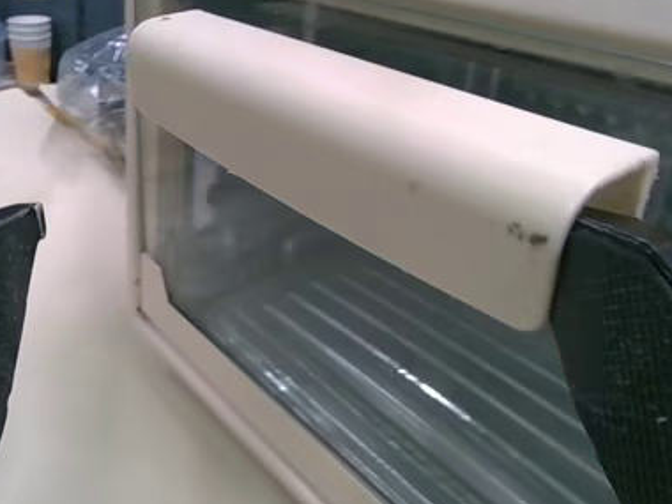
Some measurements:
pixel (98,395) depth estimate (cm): 29.1
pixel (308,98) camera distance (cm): 12.9
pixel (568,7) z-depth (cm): 13.4
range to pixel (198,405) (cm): 29.2
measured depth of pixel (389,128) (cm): 11.5
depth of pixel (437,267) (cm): 10.9
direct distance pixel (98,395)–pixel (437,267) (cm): 22.4
